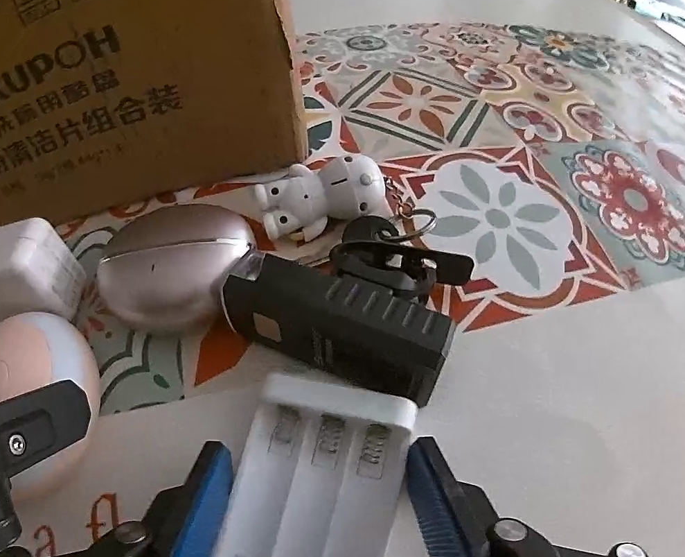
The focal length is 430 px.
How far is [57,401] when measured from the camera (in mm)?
99

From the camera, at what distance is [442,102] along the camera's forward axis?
0.781ft

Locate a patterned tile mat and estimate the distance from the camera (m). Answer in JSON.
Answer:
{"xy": [554, 140], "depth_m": 0.218}

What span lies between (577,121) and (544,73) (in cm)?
6.4

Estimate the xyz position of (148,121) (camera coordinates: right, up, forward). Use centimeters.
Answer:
(-8.0, 6.9, 15.9)

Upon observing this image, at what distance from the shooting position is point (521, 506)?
4.35 inches

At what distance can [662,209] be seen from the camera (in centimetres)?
18.7

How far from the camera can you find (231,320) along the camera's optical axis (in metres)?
0.140

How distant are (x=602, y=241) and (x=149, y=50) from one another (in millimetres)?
205

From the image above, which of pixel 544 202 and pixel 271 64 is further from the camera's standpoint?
pixel 544 202

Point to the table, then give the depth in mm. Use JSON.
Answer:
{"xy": [623, 417], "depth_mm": 124}

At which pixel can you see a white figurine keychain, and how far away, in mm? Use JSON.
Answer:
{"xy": [325, 192], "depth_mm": 164}

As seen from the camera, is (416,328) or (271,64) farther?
(271,64)

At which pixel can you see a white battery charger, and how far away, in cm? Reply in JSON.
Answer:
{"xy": [312, 508], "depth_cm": 10.2}

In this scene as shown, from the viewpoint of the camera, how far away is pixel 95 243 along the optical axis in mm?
184

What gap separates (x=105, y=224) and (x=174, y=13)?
113 mm

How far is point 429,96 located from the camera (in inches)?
9.55

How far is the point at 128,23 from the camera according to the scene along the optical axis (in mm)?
121

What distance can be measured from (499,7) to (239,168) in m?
0.378

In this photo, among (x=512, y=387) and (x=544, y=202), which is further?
(x=544, y=202)

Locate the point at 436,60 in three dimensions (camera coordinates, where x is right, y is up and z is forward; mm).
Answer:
(69, 160, 277)
